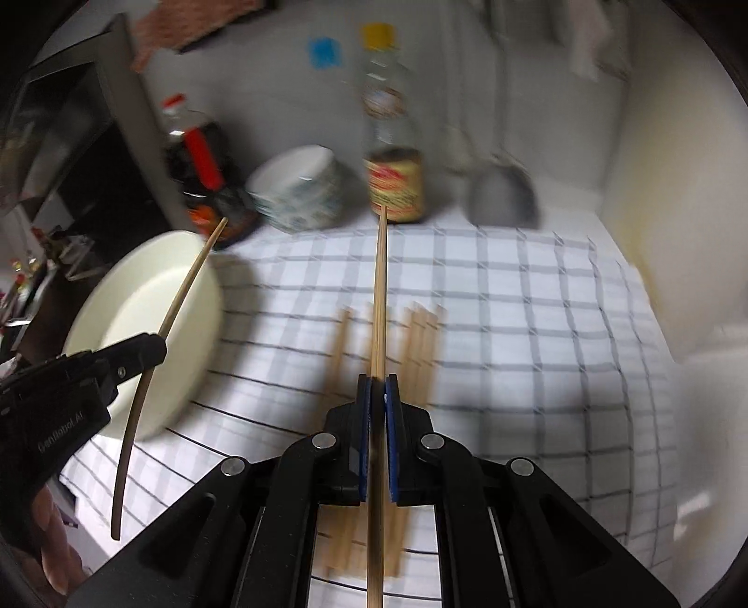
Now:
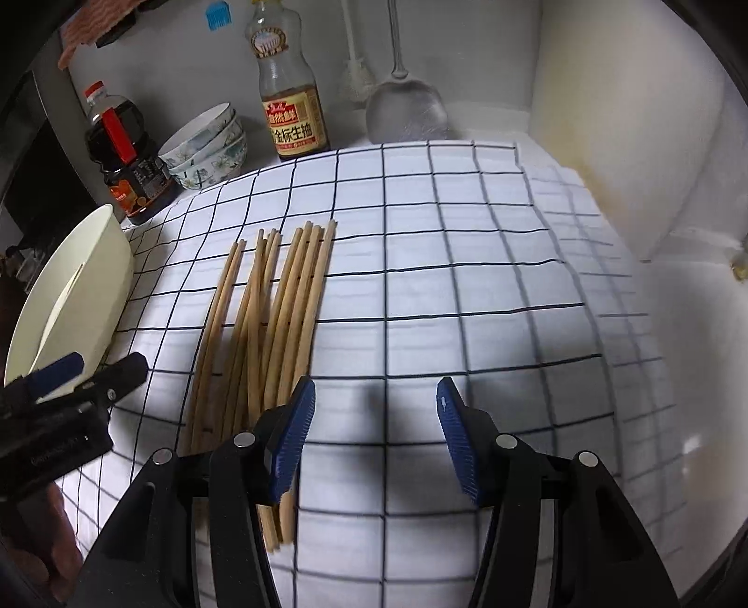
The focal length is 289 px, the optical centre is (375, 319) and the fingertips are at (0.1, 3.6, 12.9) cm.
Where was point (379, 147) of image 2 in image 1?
[478, 230]
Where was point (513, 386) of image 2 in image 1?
[567, 468]
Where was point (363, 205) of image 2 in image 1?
[463, 292]
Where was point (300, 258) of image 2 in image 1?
[411, 340]
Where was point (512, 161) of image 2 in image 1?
[587, 257]
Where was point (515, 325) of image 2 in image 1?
[575, 420]
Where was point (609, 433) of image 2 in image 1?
[625, 504]
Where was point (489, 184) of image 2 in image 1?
[568, 281]
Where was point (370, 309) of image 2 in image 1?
[470, 399]
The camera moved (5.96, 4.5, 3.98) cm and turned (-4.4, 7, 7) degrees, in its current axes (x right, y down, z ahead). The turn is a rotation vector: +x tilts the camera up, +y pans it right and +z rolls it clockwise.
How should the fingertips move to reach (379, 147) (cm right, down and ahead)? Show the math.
Same point in image 1: (478, 230)
Lens distortion: too large to triangulate
Estimated depth ≈ 26.0 cm
Right of the camera ≈ 0.4 cm
Down from the camera ≈ -17.8 cm
Offset = (right, down, depth) - fingertips = (0.4, -17.8, 26.0) - (0.1, 3.6, 12.9) = (0.3, -21.4, 13.1) cm
Between the fingers? no
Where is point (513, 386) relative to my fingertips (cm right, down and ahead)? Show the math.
Same point in image 1: (567, 468)
Lens distortion: too large to triangulate
Estimated depth ≈ 14.9 cm
Right of the camera ≈ 7.9 cm
Down from the camera ≈ 3.9 cm
Offset = (right, down, depth) - fingertips = (7.9, 3.9, 14.9) - (0.1, 3.6, 12.9) = (7.8, 0.3, 2.0) cm
Between the fingers? no
